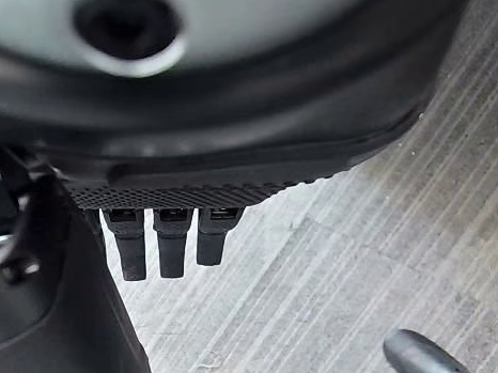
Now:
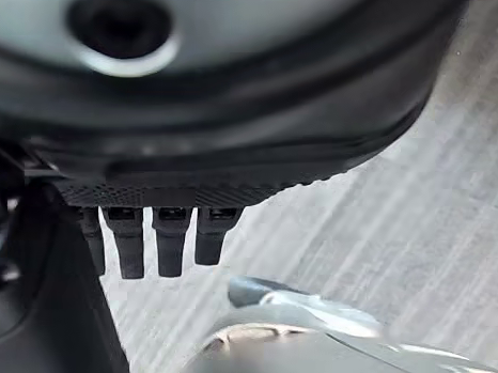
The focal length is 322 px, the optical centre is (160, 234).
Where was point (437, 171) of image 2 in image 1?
[357, 233]
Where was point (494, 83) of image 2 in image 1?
[406, 160]
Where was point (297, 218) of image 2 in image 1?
[240, 268]
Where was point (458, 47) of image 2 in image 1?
hidden
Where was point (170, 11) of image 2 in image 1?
on the gripper
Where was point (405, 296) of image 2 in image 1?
[331, 344]
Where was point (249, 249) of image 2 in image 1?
[199, 293]
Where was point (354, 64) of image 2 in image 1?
on the gripper
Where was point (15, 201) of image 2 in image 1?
on the gripper
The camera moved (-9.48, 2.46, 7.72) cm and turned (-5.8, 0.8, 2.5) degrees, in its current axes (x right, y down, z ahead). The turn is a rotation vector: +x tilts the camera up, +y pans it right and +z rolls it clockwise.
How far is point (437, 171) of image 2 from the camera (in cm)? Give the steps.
In image 1: (357, 233)
Lens distortion: small
With the camera's turn undone = (357, 233) rotated by (5.8, -0.8, -2.5) degrees = (351, 192)
Shift in x = 351 - 437 = -86 px
Pixels from centre = 351 - 160 = 191 px
Depth = (focal length * move right - pixels from centre * move ahead) / shift = (322 * (-9.48) - 191 * 7.72) / (-86) = (-3052.56 - 1474.52) / (-86) = -4527.08 / (-86) = 52.6 cm
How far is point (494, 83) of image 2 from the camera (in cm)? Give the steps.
In image 1: (406, 160)
Lens distortion: too large to triangulate
Depth by eye: about 49.5 cm
